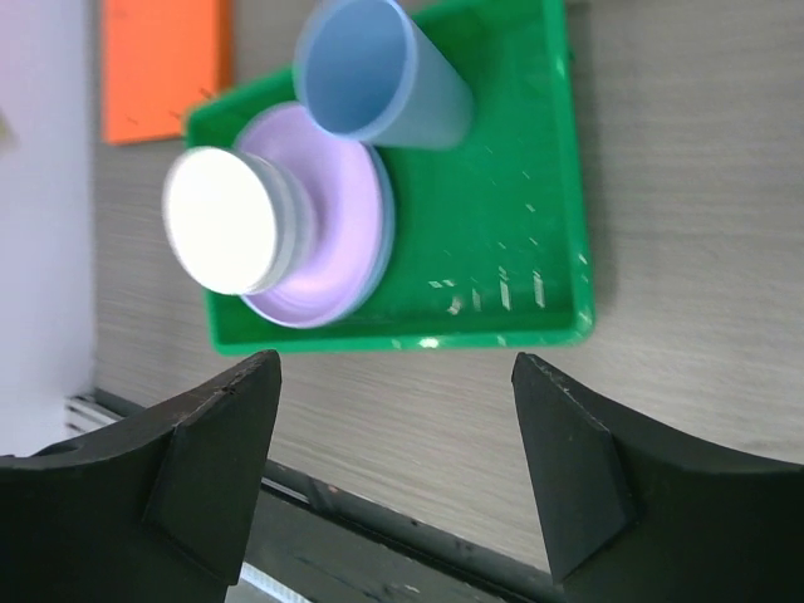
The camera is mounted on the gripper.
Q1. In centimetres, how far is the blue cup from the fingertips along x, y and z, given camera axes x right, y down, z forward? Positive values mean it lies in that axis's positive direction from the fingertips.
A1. (-1.7, -18.2, 20.9)

